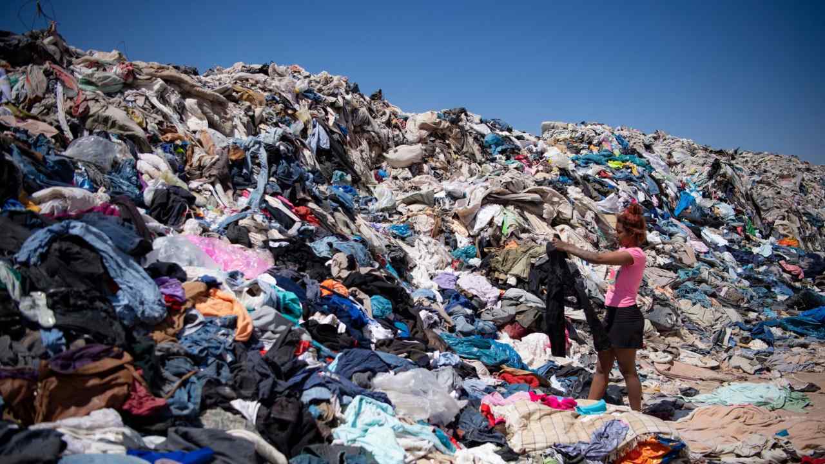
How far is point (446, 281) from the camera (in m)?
6.805
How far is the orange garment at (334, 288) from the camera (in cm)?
483.6
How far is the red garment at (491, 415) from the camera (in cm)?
364.2
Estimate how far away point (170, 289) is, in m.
3.473
